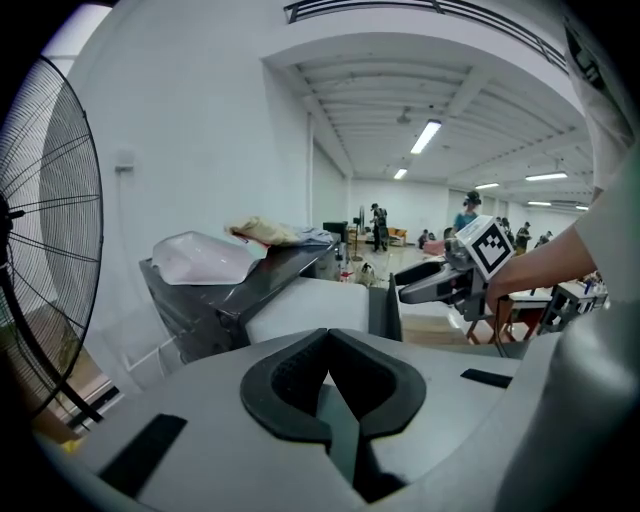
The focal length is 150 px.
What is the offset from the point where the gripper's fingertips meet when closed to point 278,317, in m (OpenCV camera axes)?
(-0.072, 0.032, 0.088)

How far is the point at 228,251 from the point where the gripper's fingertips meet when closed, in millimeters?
197

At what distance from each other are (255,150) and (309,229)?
0.983 metres

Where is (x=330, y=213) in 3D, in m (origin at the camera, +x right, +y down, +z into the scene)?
(0.155, -1.061, 3.671)

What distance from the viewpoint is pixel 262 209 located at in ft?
4.047

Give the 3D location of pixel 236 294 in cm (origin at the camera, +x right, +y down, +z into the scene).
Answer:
(-12.5, 5.5, 19.5)

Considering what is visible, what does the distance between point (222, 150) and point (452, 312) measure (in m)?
2.964

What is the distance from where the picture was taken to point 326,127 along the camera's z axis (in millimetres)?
2278

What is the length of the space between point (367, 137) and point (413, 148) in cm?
98.6

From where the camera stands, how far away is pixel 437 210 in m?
4.337

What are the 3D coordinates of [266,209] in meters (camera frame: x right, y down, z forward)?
(-0.520, -0.422, 1.284)

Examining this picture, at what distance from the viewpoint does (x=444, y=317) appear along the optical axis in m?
1.566

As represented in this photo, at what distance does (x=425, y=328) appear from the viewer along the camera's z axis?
143.4cm

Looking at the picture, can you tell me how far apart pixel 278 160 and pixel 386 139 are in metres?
2.687

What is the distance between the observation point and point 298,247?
0.443 m

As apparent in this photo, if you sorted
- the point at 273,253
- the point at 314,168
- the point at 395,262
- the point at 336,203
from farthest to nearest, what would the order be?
the point at 336,203, the point at 395,262, the point at 314,168, the point at 273,253

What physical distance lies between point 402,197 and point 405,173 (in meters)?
0.809

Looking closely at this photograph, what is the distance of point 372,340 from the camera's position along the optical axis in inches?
3.35

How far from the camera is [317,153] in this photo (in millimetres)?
2574

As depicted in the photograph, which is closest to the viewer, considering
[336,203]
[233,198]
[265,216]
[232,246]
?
[232,246]

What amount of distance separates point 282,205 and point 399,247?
4598 mm

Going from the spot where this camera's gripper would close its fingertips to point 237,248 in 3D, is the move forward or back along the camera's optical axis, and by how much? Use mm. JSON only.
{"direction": "forward", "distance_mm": 107}

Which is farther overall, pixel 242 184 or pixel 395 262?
pixel 395 262

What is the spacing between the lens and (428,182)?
4.262 m

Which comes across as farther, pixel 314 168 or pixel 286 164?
pixel 314 168

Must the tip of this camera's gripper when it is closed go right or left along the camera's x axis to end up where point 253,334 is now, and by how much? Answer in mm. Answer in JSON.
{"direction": "left", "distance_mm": 102}
